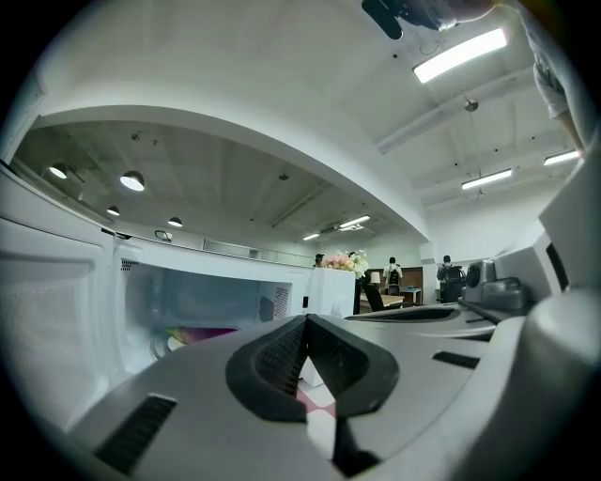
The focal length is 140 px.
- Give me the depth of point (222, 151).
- around 224.9 cm
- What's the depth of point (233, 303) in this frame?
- around 40.8 cm
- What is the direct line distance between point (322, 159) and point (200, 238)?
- around 484.5 cm
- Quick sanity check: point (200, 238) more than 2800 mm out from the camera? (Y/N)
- Y
